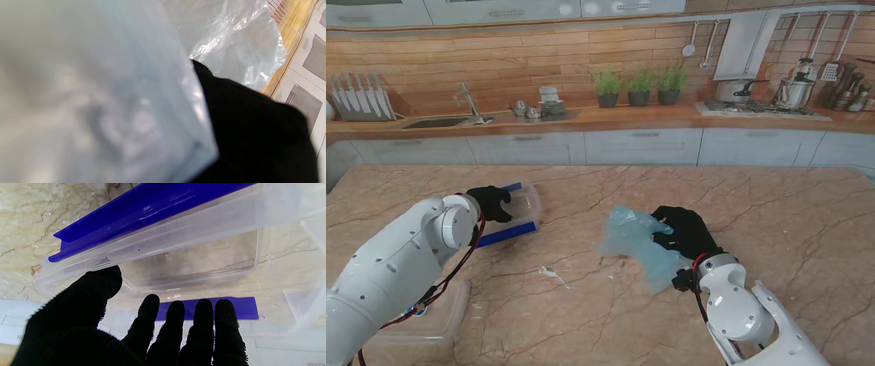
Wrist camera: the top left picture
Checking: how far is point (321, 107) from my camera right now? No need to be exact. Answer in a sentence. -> The camera is 44 centimeters from point (321, 107).
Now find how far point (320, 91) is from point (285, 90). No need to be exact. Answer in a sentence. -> That's roughly 12 centimeters.
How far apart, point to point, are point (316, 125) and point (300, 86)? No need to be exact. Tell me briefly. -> About 13 centimeters.
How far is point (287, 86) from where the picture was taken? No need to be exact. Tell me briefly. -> Approximately 46 centimeters.
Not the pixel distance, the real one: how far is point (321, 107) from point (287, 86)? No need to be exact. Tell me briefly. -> 12 centimeters or so.
